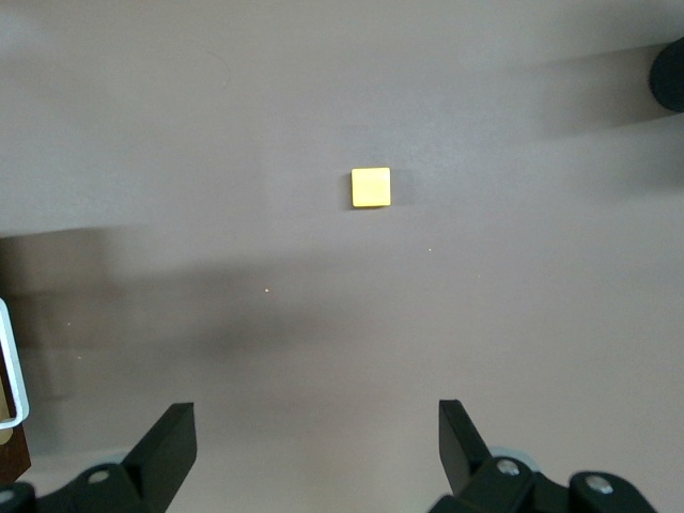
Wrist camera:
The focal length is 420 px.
Q1. Along the viewing direction, how far away is the point at (618,266) in inches? Answer in JSON.
A1. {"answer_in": 23.4}

Q2. Distance between the point at (475,350) and the point at (363,379) please
Report lengths in inches. Answer in JSON.
A2. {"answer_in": 6.8}

Q3. Give an estimate of the distance between the point at (390,221) and the point at (373,144). Report lengths in inches. Answer in JSON.
A3. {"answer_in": 4.4}

Q4. Guess how far the point at (487,193) is from the lens. Report lengths in inches. Answer in JSON.
A4. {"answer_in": 23.1}

